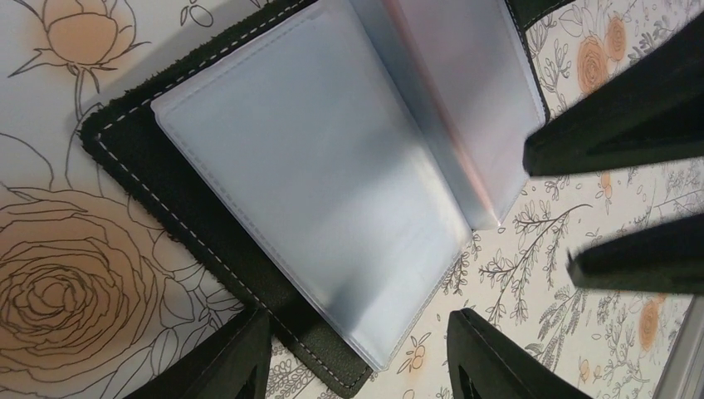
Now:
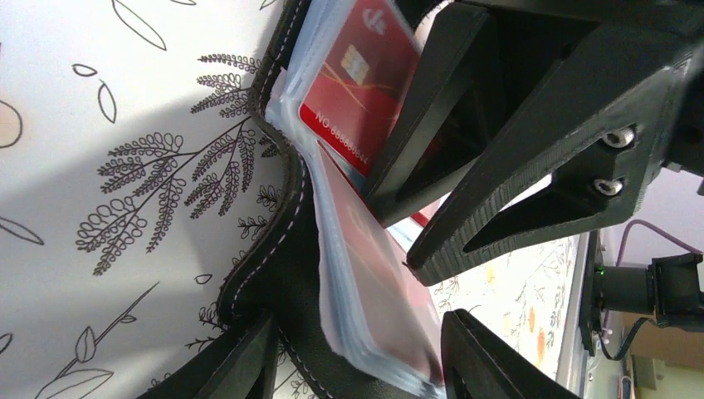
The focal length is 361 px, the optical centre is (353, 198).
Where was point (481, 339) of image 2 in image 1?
on the gripper
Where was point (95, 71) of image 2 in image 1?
out of view
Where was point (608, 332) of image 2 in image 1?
out of view
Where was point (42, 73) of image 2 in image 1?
out of view
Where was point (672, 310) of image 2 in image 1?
out of view
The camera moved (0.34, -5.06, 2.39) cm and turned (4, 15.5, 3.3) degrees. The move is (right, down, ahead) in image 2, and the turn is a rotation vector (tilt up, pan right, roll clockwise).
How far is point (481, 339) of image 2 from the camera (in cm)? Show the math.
Same point in image 1: it moves with the camera, so can't triangulate
Depth ≈ 7.2 cm
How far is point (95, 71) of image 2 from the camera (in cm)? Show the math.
Same point in image 1: out of view, so can't triangulate
Depth ≈ 7.2 cm
